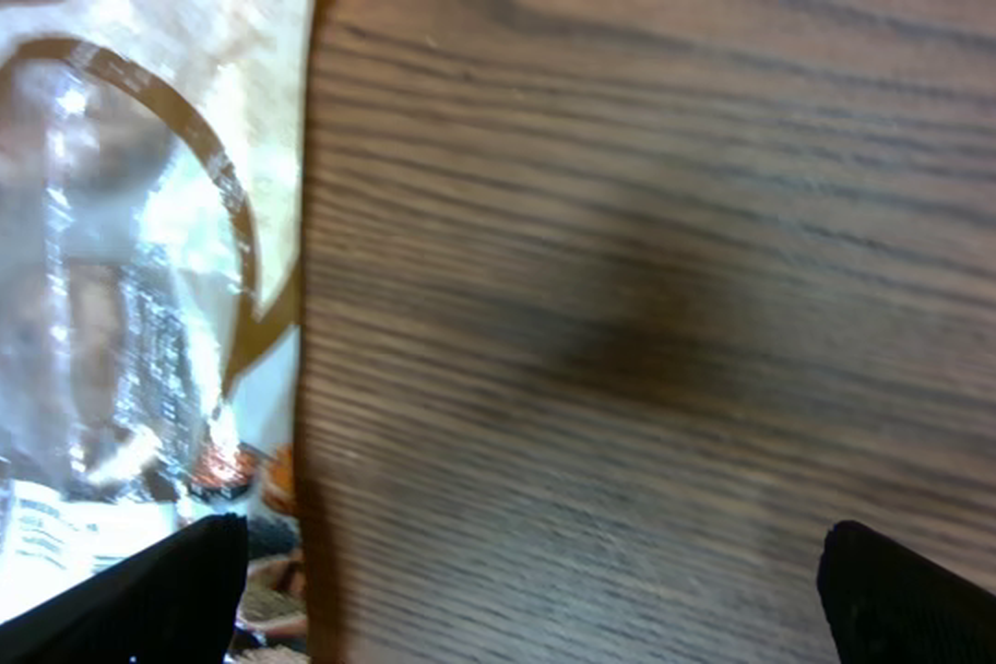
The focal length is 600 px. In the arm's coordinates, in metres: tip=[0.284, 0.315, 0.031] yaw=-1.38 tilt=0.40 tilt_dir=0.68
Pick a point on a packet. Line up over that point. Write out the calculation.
Packet: at (130, 98)
Spot straight below the gripper: (571, 473)
Gap right in the picture ≈ -0.090 m
Gap up in the picture ≈ 0.081 m
Picture right, in the arm's axes = (cos(yaw), sin(yaw)) = (cos(-1.38), sin(-1.38)) = (0.190, -0.982)
Picture up, in the arm's axes = (-sin(yaw), cos(yaw)) = (0.982, 0.190)
Move = gap right × picture right + gap up × picture up = -0.090 × (0.190, -0.982) + 0.081 × (0.982, 0.190) = (0.062, 0.104) m
Target = tip + move = (0.284, 0.315) + (0.062, 0.104) = (0.346, 0.419) m
Distance to move = √(0.062² + 0.104²) = 0.121 m
Lined up before the move (within 0.02 m)? 0.121 ≥ 0.02, so no
